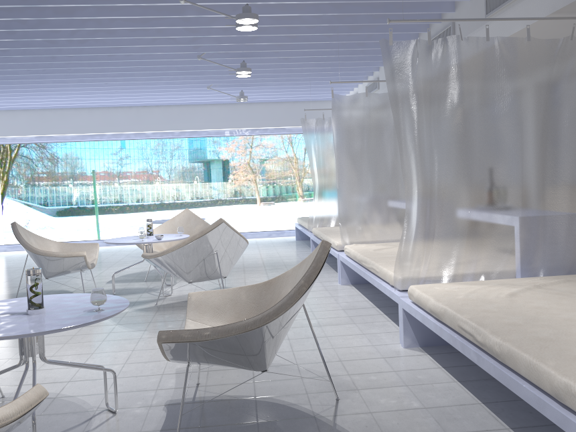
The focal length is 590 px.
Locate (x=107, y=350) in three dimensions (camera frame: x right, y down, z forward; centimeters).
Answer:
(-116, 86, 385)

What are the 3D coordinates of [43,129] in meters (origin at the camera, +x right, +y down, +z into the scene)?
(-4.24, -1.50, 10.35)

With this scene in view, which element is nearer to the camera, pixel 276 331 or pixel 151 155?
pixel 276 331

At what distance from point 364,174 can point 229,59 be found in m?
2.43

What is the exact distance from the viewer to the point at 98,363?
141 inches

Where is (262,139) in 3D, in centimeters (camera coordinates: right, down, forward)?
(-53, -160, 1245)

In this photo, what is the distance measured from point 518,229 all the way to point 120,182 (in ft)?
32.6

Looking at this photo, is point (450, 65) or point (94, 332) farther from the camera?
point (94, 332)

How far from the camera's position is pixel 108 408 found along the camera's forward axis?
2822 mm

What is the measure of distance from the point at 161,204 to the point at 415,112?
31.0ft

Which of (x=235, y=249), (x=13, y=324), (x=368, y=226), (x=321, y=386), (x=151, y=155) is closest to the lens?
(x=13, y=324)

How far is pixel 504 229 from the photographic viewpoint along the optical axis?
3664 mm

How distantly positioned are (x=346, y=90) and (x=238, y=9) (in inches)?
192

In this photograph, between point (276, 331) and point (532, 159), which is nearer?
point (276, 331)

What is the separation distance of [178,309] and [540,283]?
2958mm

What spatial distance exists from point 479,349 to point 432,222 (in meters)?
1.25

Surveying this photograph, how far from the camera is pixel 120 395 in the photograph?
3.02m

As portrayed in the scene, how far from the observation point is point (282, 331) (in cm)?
253

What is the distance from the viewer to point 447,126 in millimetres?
3591

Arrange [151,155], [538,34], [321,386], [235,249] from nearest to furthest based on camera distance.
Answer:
[321,386] < [538,34] < [235,249] < [151,155]

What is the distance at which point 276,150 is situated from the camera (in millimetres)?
12484

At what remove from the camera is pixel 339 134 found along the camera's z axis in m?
5.74

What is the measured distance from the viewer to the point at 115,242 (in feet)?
18.4
